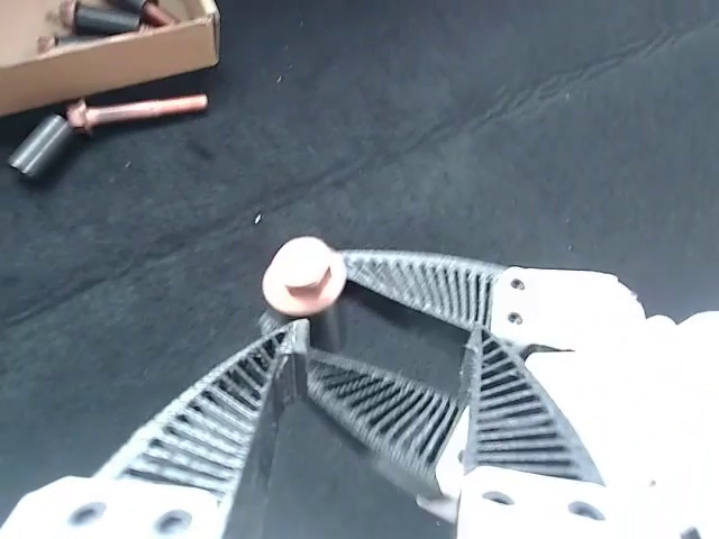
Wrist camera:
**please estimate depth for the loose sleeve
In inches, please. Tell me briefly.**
The depth is 10.8 in.

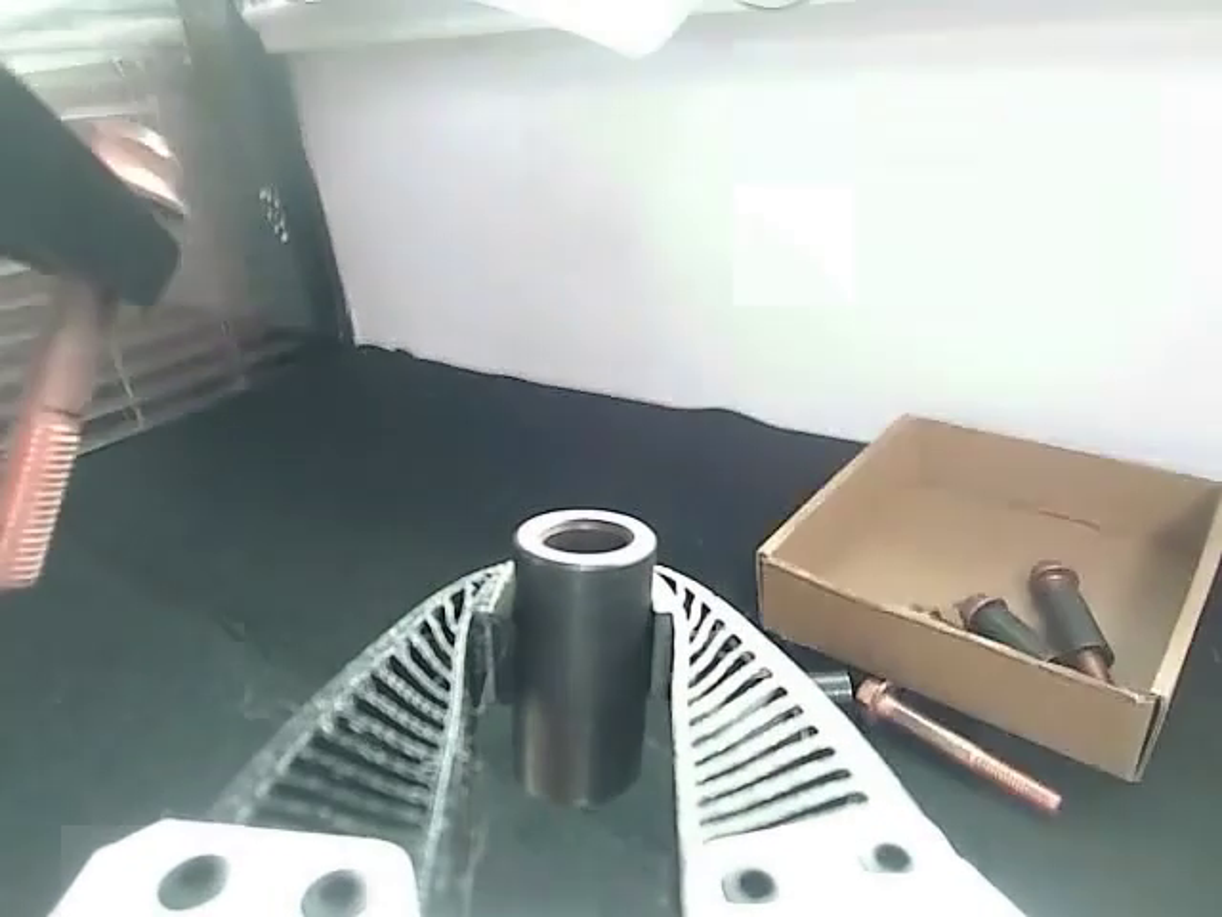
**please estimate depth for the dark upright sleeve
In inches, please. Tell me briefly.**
The depth is 4.6 in.

